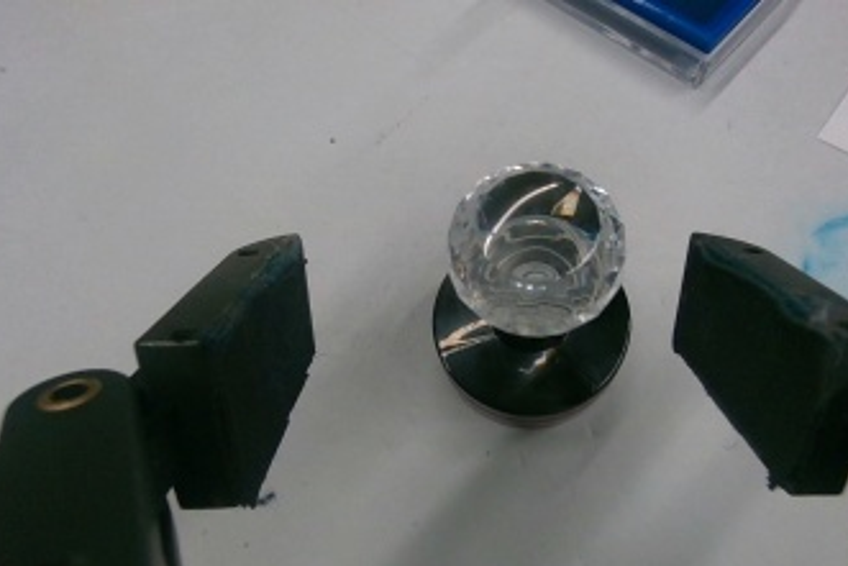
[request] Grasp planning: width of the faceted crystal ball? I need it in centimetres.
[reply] 3.1
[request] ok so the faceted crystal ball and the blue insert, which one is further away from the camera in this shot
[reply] blue insert
